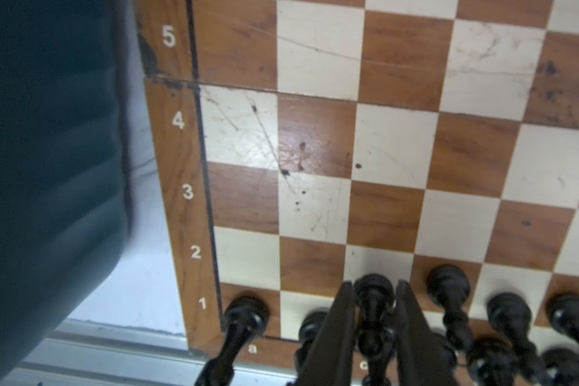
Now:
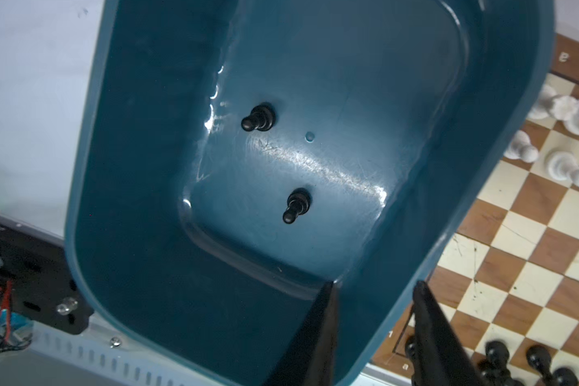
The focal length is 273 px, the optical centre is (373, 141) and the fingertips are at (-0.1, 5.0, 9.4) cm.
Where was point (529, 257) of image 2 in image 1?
[358, 94]
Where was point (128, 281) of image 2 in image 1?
out of view
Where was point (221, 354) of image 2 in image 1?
out of view
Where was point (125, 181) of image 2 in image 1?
out of view
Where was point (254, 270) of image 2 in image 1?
out of view
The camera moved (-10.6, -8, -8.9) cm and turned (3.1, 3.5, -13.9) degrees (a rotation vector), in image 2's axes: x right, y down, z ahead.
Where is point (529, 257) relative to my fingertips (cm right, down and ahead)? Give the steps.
Same point in image 1: (358, 94)
Lens distortion: small
Without the rotation = (358, 94) rotated by (-3.1, -3.5, 13.9) degrees = (351, 105)
Shift in x = 351 - 529 = -178 px
Pixels from centre = 351 - 373 = -22 px
Depth = (focal length × move right - pixels from centre × move ahead) / shift = (273 × (-10.6) - (-22) × (-8.9)) / (-178) = (-2893.8 - 195.8) / (-178) = -3089.6 / (-178) = 17.4 cm
Right of the camera ≈ 10.0 cm
Down from the camera ≈ 7.0 cm
From the fingertips = (right, down, depth) - fingertips = (10.0, 7.0, 17.4) - (-0.1, 5.0, 9.4) = (10.1, 2.0, 8.0) cm
Would the fingertips close on that exact spot? no
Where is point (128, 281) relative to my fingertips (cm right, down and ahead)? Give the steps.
Same point in image 1: out of view, so can't triangulate
Depth ≈ 15.6 cm
Right of the camera ≈ -14.0 cm
Down from the camera ≈ 7.5 cm
From the fingertips = (right, down, depth) - fingertips = (-14.0, 7.5, 15.6) - (-0.1, 5.0, 9.4) = (-13.9, 2.5, 6.2) cm
Would the fingertips close on that exact spot? no
